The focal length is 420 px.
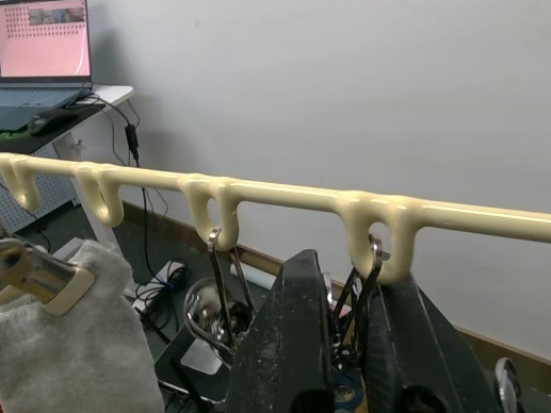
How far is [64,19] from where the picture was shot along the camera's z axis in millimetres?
1104

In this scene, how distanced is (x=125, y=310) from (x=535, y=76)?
0.717 m

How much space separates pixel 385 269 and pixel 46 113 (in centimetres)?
104.4

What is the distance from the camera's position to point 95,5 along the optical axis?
3.693ft

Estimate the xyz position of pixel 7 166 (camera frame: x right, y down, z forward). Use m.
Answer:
(-0.086, -0.013, 0.139)

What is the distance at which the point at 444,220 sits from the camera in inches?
2.85

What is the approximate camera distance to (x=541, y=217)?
0.221 feet

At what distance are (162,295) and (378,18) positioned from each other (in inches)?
36.09

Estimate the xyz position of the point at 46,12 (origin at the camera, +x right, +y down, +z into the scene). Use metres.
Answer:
(-0.594, -0.505, 1.124)

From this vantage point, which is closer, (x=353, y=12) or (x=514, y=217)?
(x=514, y=217)

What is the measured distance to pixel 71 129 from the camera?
95.0cm

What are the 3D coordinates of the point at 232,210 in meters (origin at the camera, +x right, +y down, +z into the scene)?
(-0.010, 0.001, 0.098)

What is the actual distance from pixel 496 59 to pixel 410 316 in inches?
29.07

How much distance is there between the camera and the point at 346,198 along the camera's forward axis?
8.0 cm

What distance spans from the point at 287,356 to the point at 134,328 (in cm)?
14.8

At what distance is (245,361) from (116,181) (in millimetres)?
71

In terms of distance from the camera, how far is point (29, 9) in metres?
1.146

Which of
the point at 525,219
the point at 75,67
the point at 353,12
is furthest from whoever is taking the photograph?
the point at 75,67

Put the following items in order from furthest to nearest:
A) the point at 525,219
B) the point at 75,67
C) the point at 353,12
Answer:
the point at 75,67
the point at 353,12
the point at 525,219

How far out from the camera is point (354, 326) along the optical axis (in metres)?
0.082

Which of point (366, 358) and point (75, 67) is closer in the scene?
point (366, 358)

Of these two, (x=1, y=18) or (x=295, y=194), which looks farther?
(x=1, y=18)

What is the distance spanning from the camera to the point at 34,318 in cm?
16.5
